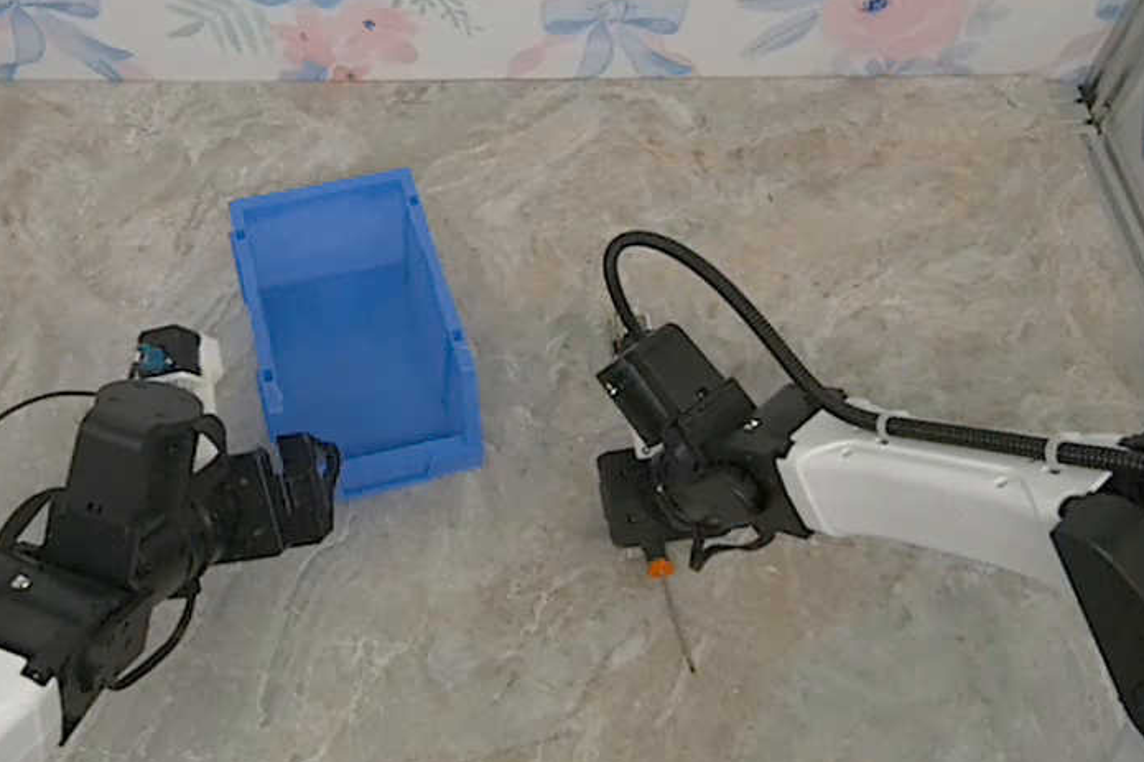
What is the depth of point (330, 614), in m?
0.897
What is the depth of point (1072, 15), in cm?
119.9
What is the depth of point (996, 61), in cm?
123.8
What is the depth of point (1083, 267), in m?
1.088
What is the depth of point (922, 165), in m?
1.167
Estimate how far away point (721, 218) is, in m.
1.130
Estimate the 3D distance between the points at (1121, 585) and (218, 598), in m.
0.624
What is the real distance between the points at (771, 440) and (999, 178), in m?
0.613
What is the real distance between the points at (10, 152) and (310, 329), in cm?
36.1
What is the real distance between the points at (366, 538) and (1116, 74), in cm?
86.2
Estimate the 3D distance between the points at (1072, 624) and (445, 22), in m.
0.736
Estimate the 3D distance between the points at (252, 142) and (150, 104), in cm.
11.6
